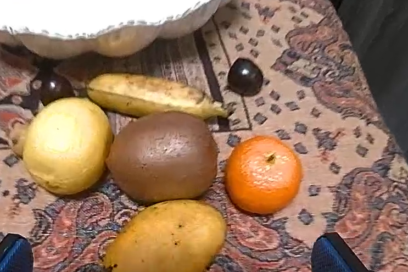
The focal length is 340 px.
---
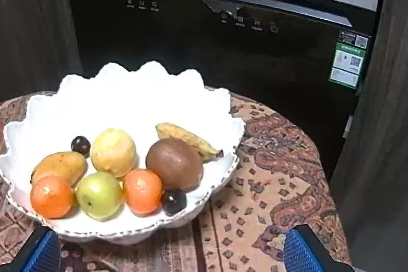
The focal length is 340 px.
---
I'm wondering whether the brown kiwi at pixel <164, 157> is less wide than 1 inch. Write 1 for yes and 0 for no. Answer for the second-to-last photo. 0
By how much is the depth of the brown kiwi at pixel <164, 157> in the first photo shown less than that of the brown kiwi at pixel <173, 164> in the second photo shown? 7.0 inches
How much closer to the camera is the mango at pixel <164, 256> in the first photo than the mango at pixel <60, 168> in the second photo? 8.2 inches
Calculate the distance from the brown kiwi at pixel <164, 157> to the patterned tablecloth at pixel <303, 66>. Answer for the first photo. 6.8 inches
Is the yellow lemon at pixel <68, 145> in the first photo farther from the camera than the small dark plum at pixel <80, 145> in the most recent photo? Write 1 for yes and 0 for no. 0
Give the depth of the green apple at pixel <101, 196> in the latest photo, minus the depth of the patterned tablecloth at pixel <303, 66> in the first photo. 2.3 inches
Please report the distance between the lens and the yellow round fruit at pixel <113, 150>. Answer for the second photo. 14.6 inches
